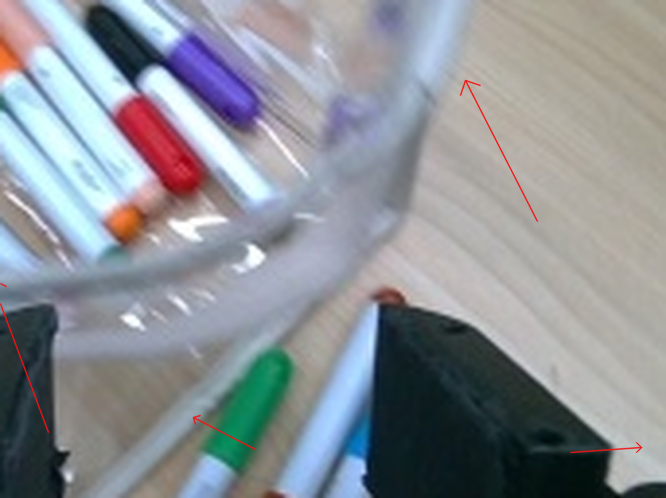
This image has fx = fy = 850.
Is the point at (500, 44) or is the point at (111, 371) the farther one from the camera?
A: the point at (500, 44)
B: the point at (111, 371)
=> A
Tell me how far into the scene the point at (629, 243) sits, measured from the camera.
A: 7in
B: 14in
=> B
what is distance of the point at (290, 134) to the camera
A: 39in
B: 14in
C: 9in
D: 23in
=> B
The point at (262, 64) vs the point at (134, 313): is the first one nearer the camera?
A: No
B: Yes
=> A
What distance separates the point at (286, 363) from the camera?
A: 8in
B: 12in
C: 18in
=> B
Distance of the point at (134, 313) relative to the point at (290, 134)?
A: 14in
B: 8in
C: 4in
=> C
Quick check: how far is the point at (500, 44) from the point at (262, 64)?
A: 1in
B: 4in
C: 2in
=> B
